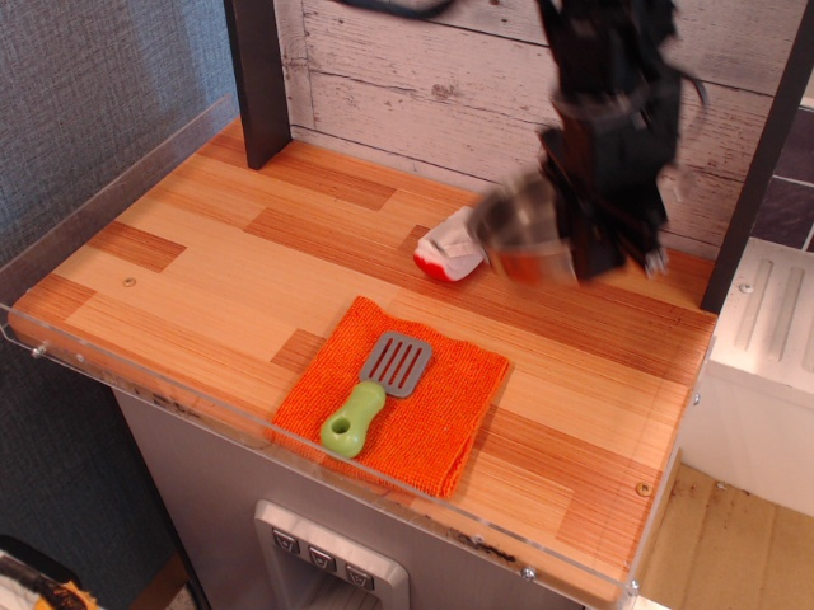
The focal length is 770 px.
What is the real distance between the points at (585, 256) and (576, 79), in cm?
9.5
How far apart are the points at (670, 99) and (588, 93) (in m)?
0.040
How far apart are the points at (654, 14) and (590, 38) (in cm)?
2.8
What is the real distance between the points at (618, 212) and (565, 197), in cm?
3.3
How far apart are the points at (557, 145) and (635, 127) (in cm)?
5.3
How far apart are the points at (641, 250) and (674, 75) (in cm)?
7.9
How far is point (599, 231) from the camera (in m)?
0.370
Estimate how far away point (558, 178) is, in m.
0.411
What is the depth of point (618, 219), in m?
0.370
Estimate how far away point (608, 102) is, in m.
0.330
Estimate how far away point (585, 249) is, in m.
0.389
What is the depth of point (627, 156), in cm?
35.6
